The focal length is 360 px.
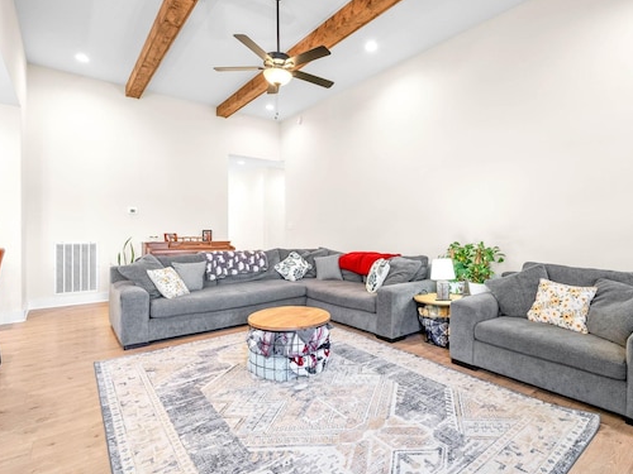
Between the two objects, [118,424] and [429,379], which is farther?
[429,379]

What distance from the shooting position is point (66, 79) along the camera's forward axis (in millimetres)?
5477

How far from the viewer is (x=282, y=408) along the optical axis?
7.62 ft

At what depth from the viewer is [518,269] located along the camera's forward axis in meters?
3.62

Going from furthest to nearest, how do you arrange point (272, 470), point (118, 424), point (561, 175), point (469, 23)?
point (469, 23) → point (561, 175) → point (118, 424) → point (272, 470)

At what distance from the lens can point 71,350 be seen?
3538 millimetres

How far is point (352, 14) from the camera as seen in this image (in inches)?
139

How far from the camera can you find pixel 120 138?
5.93 meters

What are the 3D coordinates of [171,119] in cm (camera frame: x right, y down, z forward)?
(-251, -206, 635)

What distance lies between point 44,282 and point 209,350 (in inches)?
141

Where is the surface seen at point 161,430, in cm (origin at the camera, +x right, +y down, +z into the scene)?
(-88, 110, 212)

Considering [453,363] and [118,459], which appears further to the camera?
[453,363]

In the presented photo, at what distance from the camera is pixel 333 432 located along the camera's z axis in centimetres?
204

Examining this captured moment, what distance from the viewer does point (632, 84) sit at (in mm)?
2834

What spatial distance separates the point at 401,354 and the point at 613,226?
2.16 m

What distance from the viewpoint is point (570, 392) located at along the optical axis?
7.59 ft

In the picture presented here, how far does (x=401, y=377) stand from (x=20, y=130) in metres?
5.15

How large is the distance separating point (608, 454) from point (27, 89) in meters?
7.20

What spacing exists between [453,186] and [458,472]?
3.27m

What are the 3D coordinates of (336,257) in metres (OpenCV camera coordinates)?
(0.30, 0.29, 5.12)

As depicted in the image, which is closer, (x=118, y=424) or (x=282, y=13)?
(x=118, y=424)

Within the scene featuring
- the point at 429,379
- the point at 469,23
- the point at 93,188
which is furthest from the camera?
the point at 93,188

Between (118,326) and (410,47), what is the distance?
15.1 feet
